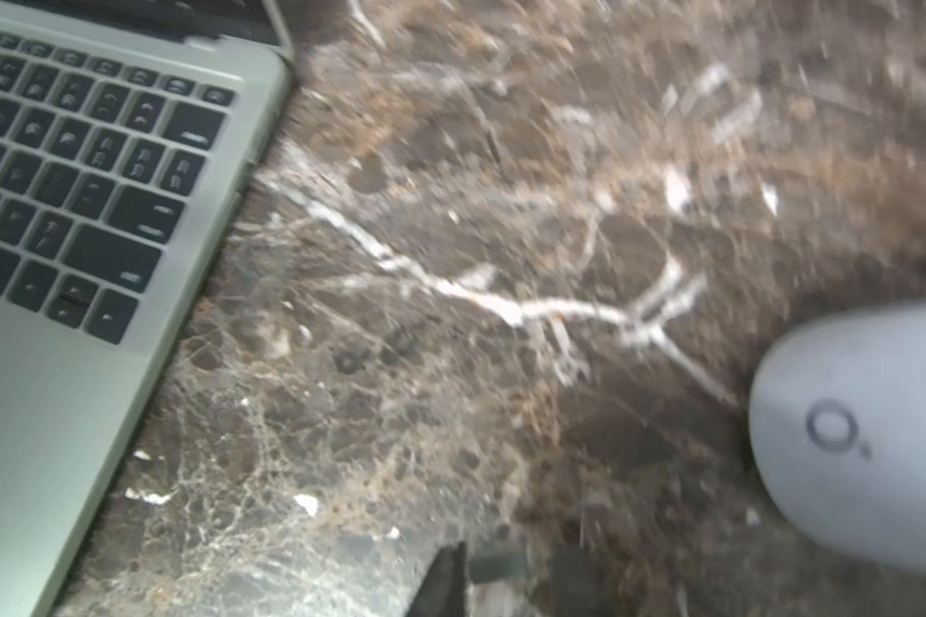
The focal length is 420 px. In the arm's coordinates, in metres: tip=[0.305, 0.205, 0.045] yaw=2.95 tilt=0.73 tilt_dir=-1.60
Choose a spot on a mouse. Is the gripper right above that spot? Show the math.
Mouse: pixel (920, 444)
Spot straight below the gripper: (522, 530)
Error right in the image ≈ 0.095 m
Error up in the image ≈ 0.025 m
Image right, in the arm's axes = (cos(yaw), sin(yaw)) = (cos(2.95), sin(2.95)) = (-0.982, 0.190)
Image up, in the arm's axes = (-sin(yaw), cos(yaw)) = (-0.190, -0.982)
Move = error right * image right + error up * image up = 0.095 * (-0.982, 0.190) + 0.025 * (-0.190, -0.982) = (-0.098, -0.007) m
Goal = tip + move = (0.305, 0.205) + (-0.098, -0.007) = (0.207, 0.198) m
Length of the move = sqrt((-0.098)^2 + (-0.007)^2) = 0.098 m
Lined up (within 0.02 m)? 0.098 >= 0.02, so no
